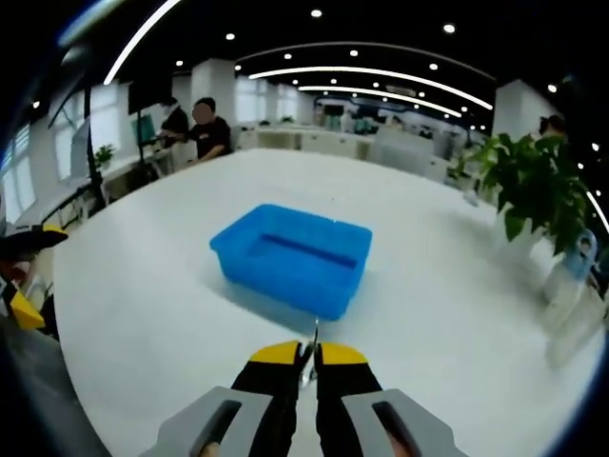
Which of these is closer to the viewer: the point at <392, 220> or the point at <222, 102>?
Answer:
The point at <392, 220>, by the look of it.
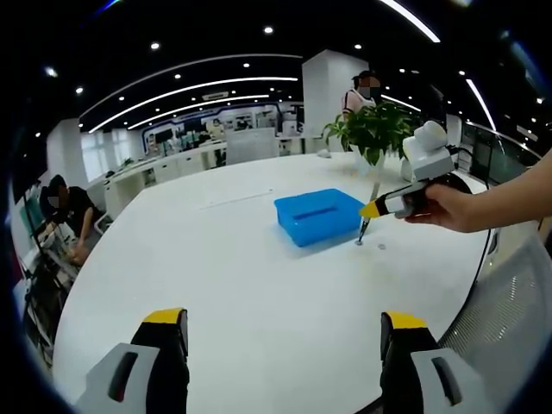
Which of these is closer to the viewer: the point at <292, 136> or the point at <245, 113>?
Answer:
The point at <292, 136>, by the look of it.
